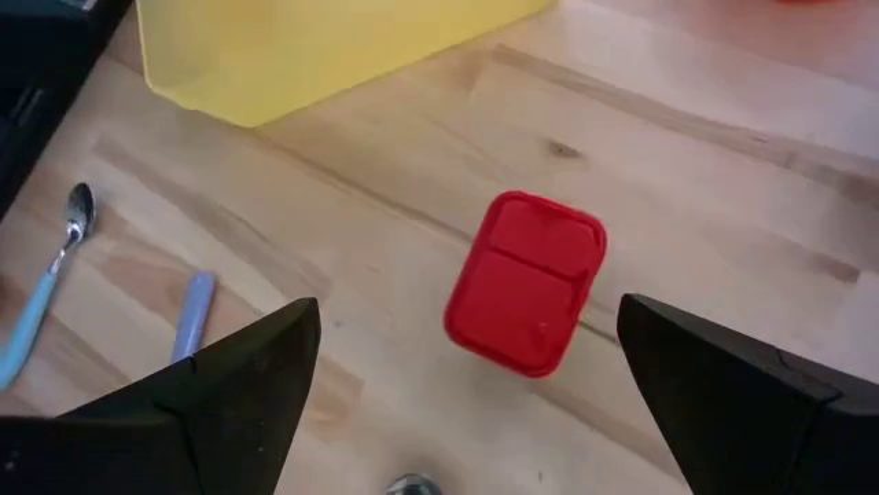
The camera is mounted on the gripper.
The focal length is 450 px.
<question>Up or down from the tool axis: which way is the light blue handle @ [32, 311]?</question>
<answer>down</answer>
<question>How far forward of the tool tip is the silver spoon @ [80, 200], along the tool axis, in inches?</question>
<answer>8.7 in</answer>
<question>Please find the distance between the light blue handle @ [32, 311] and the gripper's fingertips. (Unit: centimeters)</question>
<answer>37.3 cm</answer>
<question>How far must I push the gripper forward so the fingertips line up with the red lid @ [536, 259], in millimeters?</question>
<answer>61 mm</answer>
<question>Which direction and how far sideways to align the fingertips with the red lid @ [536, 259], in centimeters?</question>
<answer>2.6 cm to the right</answer>
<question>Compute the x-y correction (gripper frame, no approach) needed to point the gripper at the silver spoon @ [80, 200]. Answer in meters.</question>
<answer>0.275 m to the left / 0.029 m down</answer>
